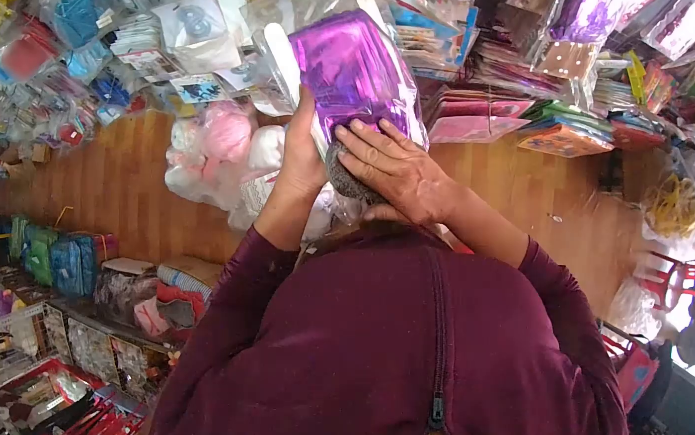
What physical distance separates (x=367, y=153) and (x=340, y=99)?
0.067 meters

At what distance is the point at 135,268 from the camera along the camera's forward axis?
129.7 centimetres

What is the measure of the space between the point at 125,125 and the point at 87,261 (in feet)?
2.579

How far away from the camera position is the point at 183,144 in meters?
1.104

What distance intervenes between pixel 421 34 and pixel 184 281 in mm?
1113

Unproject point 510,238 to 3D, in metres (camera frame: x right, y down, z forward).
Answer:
(0.200, 0.026, 0.335)

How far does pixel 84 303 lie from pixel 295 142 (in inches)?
64.04

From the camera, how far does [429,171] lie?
1.157 feet

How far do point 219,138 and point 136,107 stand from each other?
57.0 centimetres

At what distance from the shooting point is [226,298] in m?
0.336

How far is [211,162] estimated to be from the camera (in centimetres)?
116.7

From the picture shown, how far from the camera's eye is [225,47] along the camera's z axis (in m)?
0.479

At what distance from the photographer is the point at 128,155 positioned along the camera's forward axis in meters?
1.364

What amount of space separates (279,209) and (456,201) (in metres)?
0.209

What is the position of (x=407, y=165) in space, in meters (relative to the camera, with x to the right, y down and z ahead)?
(0.068, -0.058, 0.336)

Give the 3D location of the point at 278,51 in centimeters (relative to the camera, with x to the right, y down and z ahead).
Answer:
(-7.0, -17.3, 27.9)

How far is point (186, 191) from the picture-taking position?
3.734 ft

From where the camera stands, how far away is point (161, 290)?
103.1 cm
